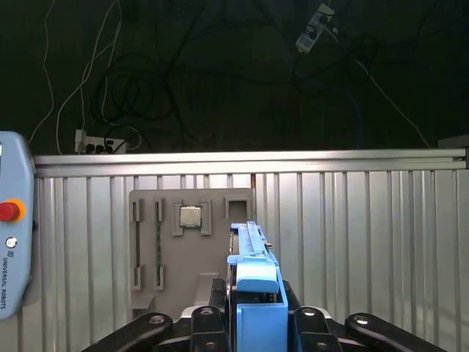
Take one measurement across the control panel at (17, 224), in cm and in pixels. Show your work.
Real size ≈ 27.9 cm
Opposite edges: (17, 133), (17, 309)
Apparent size = 309 - 133 = 176 px
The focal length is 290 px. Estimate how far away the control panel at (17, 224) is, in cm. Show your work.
Distance from the camera = focal length * real size / apparent size = 290 * 27.9 / 176 = 46.0 cm
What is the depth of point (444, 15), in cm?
137.2
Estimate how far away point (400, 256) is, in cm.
50.6
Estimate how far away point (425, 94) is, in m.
1.37
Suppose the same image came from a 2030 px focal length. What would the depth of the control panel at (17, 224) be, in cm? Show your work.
Distance from the camera = focal length * real size / apparent size = 2030 * 27.9 / 176 = 321.8 cm
